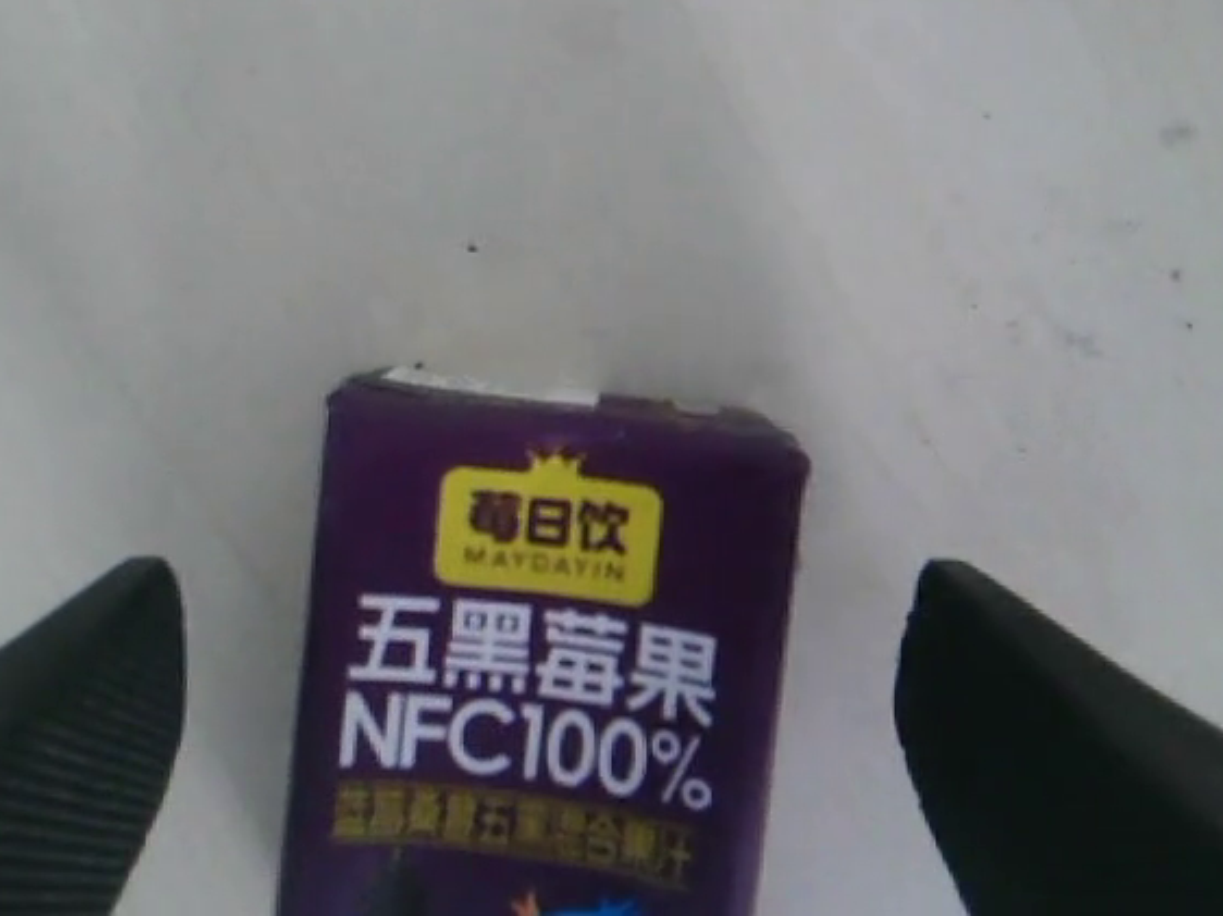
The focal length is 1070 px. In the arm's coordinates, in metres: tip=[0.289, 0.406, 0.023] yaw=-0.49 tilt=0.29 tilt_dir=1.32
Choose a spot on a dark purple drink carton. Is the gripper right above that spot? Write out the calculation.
Dark purple drink carton: pixel (547, 655)
Spot straight below the gripper: (549, 631)
Gap right in the picture ≈ 0.000 m
Gap up in the picture ≈ 0.001 m
Picture right, in the arm's axes = (cos(yaw), sin(yaw)) = (cos(-0.49), sin(-0.49)) = (0.882, -0.471)
Picture up, in the arm's axes = (-sin(yaw), cos(yaw)) = (0.471, 0.882)
Move = gap right × picture right + gap up × picture up = 0.000 × (0.882, -0.471) + 0.001 × (0.471, 0.882) = (0.000, 0.001) m
New position = tip + move = (0.289, 0.406) + (0.000, 0.001) = (0.289, 0.407) m
Length of the move = √(0.000² + 0.001²) = 0.001 m
Lined up (within 0.02 m)? 0.001 < 0.02, so yes
